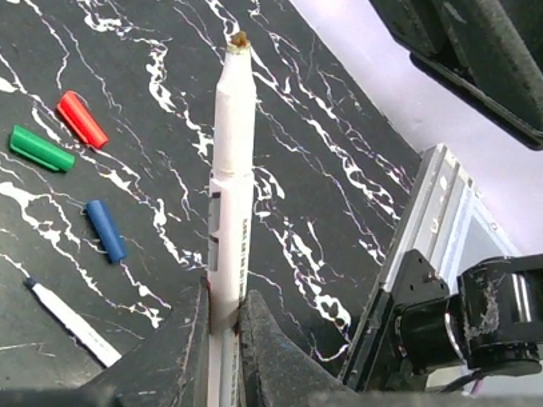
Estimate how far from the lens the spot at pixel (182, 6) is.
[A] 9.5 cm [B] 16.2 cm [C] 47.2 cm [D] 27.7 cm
[C]
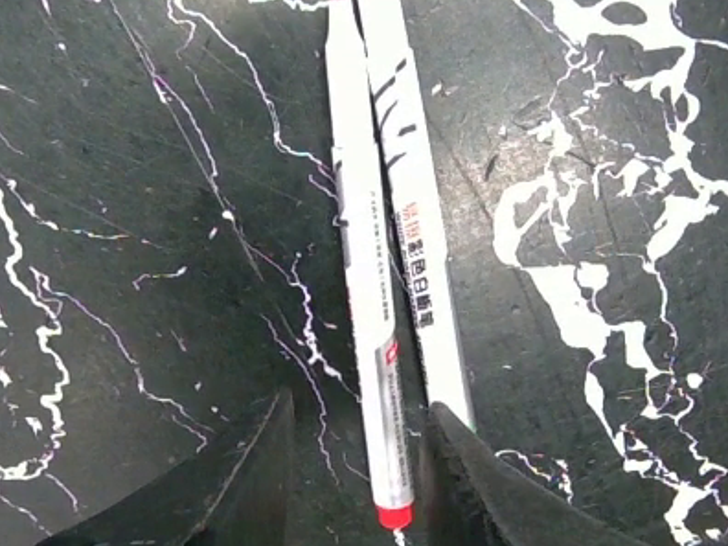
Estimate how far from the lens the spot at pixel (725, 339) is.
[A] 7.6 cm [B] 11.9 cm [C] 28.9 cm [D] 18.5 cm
[D]
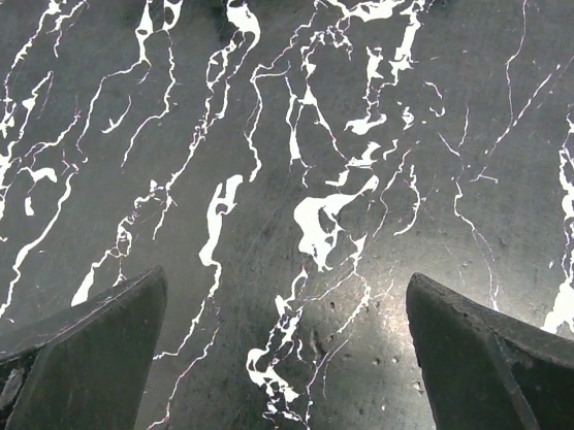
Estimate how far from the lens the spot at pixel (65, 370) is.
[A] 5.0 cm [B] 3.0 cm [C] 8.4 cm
[C]
